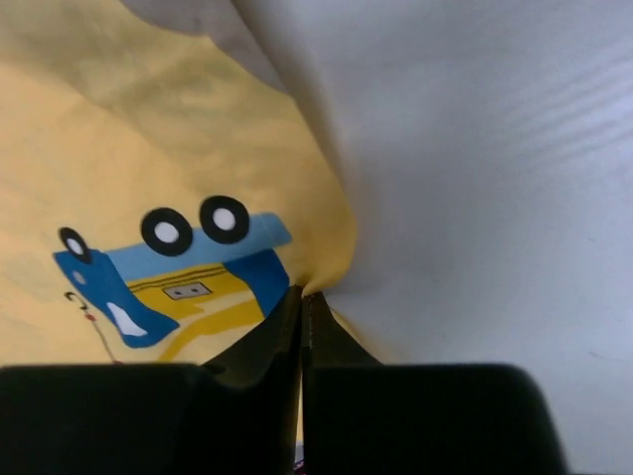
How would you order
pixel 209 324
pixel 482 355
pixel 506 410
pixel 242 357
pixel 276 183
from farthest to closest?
1. pixel 209 324
2. pixel 482 355
3. pixel 276 183
4. pixel 242 357
5. pixel 506 410

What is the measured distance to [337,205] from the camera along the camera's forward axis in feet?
0.41

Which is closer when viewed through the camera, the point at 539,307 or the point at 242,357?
the point at 242,357

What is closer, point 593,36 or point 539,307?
point 593,36

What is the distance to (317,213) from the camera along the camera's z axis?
5.02 inches

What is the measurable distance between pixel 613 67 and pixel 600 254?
5.3 centimetres

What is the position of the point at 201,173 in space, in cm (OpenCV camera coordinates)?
(-3.7, -2.1, 12.9)

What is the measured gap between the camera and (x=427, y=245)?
12.7 centimetres

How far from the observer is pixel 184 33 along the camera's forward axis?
4.15 inches

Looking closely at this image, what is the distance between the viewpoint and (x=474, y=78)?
0.314 ft

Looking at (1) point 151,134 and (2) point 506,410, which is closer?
(2) point 506,410

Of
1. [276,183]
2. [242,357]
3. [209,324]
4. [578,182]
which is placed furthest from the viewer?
[209,324]

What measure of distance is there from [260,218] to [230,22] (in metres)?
0.06

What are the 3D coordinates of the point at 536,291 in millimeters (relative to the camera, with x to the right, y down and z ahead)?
(71, 17, 127)

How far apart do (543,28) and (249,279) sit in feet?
0.38

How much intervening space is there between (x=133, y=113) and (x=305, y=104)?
0.06 metres

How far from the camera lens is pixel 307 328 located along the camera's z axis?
100 mm

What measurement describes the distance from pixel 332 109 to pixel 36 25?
0.287ft

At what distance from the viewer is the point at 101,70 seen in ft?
0.39

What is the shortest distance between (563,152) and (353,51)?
0.06m

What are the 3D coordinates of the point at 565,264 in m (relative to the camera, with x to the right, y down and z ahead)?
(0.075, 0.008, 0.119)

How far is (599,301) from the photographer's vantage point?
0.12 metres

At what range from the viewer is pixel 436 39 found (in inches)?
3.66
